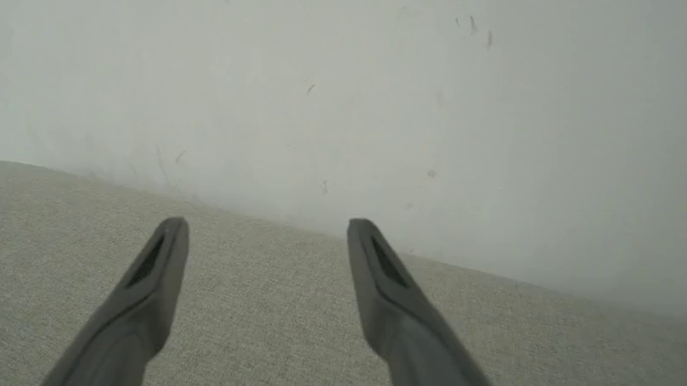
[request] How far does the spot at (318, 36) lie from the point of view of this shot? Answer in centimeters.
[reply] about 46.3 centimeters
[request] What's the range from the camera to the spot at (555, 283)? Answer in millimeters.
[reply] about 529 millimeters
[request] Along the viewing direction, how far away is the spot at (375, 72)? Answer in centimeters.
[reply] about 46.7 centimeters
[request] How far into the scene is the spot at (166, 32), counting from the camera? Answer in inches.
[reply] about 20.0 inches
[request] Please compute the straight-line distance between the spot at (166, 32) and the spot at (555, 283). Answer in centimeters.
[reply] about 56.4 centimeters
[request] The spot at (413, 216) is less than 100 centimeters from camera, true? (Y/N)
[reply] Y
